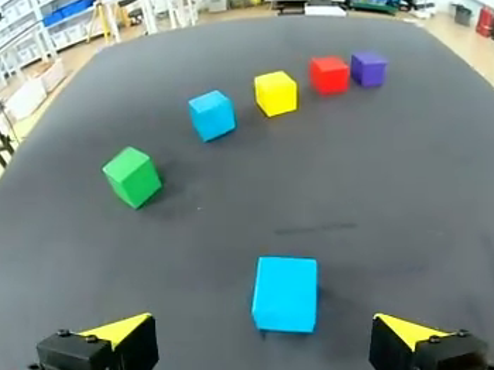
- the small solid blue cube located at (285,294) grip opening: 0.030 m.
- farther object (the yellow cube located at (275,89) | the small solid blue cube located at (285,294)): The yellow cube.
